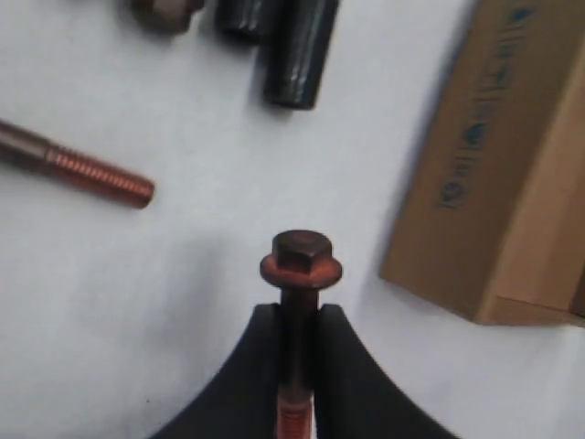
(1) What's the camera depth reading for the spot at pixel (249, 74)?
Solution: around 15.6 cm
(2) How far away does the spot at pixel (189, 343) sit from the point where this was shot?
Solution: around 16.4 cm
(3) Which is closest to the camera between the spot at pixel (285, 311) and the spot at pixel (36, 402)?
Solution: the spot at pixel (285, 311)
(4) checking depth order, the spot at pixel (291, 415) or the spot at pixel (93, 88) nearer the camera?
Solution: the spot at pixel (291, 415)
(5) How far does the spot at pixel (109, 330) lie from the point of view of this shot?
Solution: around 15.1 cm
